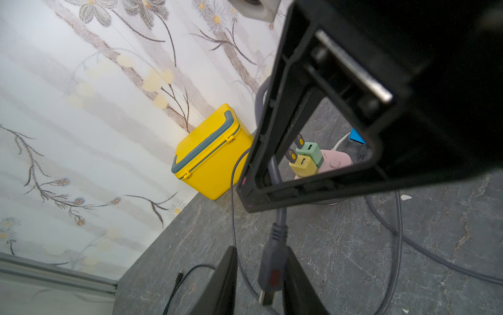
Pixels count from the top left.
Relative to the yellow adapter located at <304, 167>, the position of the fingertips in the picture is lower.
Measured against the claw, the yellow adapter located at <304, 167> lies right.
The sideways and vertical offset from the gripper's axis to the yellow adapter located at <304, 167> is 8.7 cm right and 7.1 cm down.
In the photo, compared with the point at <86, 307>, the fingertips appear higher.
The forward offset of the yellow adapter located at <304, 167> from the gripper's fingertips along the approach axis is 20.7 cm.
